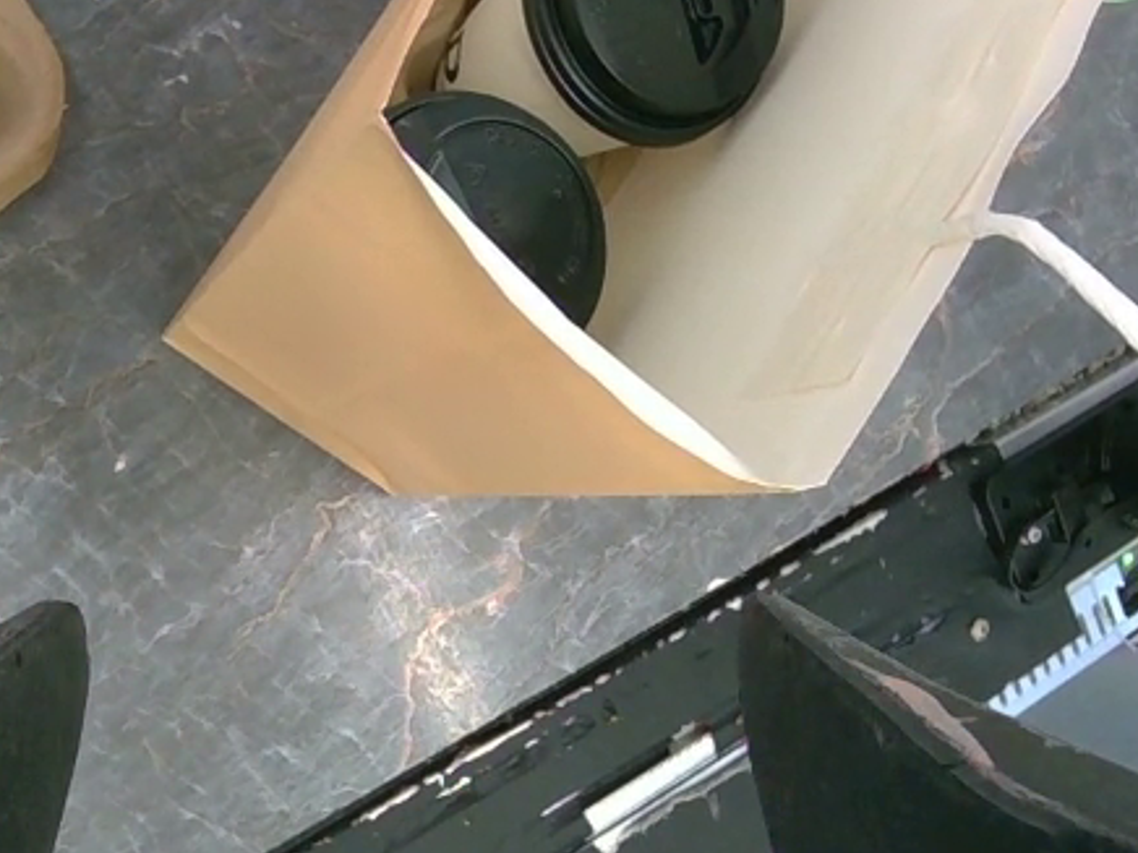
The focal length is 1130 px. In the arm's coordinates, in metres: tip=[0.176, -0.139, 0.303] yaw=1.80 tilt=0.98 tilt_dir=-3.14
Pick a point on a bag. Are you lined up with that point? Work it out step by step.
Bag: at (799, 223)
Going straight down, the gripper lands at: (168, 575)
Error right in the image ≈ 0.135 m
Error up in the image ≈ 0.092 m
Image right, in the arm's axes = (cos(yaw), sin(yaw)) = (cos(1.80), sin(1.80)) = (-0.227, 0.974)
Image up, in the arm's axes = (-sin(yaw), cos(yaw)) = (-0.974, -0.227)
Move = error right × image right + error up × image up = 0.135 × (-0.227, 0.974) + 0.092 × (-0.974, -0.227) = (-0.120, 0.111) m
Goal = tip + move = (0.176, -0.139) + (-0.120, 0.111) = (0.056, -0.028) m
Length of the move = √((-0.120)² + 0.111²) = 0.163 m
Lined up (within 0.02 m)? 0.163 ≥ 0.02, so no
